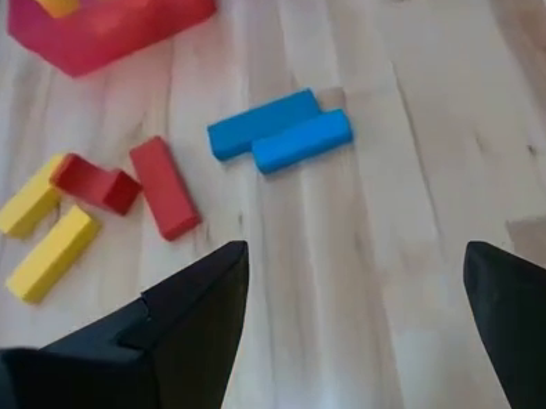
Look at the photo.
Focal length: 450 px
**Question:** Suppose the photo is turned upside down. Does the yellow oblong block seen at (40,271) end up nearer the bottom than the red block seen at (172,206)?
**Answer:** No.

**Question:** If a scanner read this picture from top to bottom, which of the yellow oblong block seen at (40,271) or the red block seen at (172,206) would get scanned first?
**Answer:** The red block.

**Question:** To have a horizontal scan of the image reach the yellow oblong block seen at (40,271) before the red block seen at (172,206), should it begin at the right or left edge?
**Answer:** Left.

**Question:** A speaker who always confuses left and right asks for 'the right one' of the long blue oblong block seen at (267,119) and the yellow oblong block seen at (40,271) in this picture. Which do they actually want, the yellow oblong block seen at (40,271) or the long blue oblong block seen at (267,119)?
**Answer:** The yellow oblong block.

